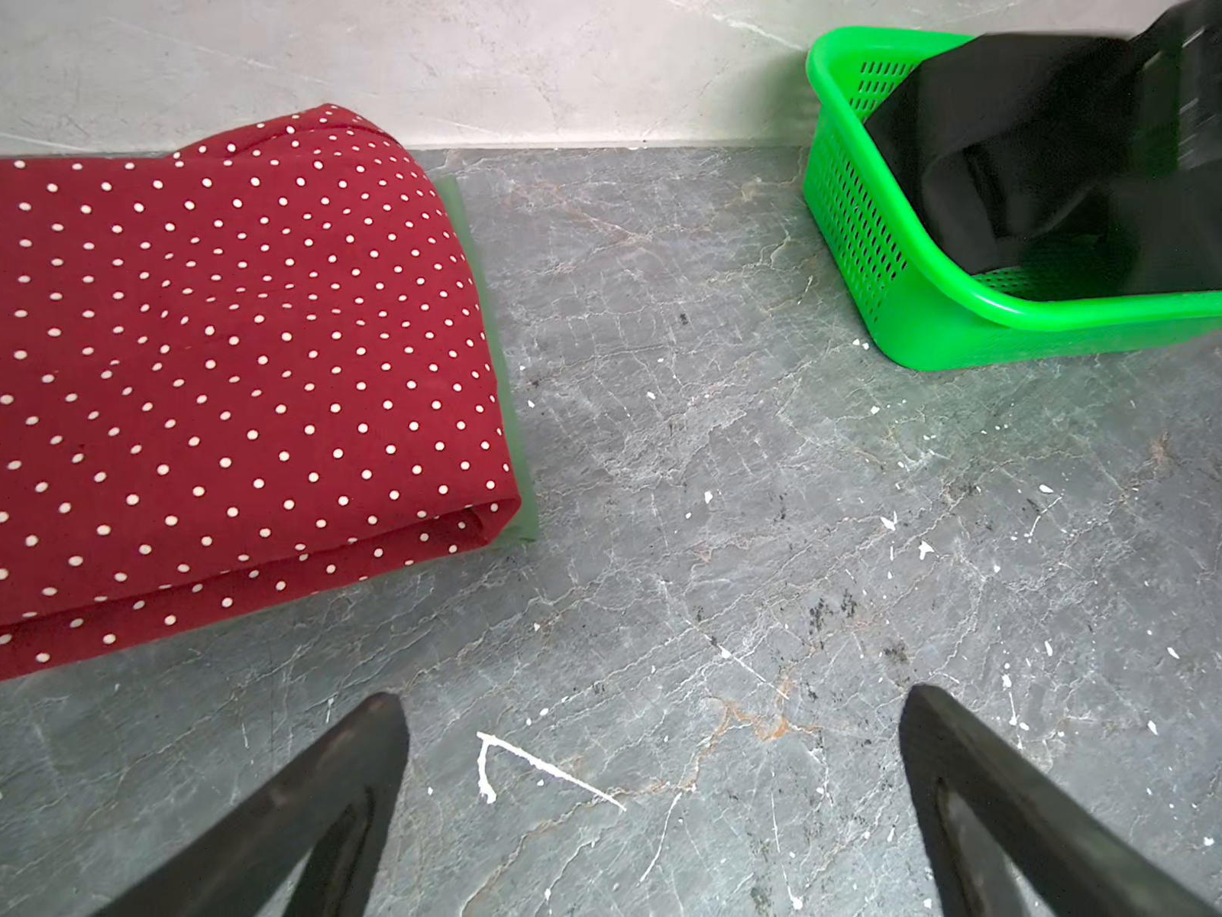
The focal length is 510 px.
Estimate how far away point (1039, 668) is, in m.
0.279
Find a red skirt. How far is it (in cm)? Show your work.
Pixel: (200, 357)
Edges: (144, 158), (231, 615)
Span in the image = √((231 − 144)² + (615 − 158)²) = 465 px
Physical span ≈ 19.6 cm
Distance from the camera = focal length × physical span ÷ span in the image = 510 × 19.6 ÷ 465 = 21.5 cm
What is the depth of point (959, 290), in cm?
27.0
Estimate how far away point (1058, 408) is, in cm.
37.6
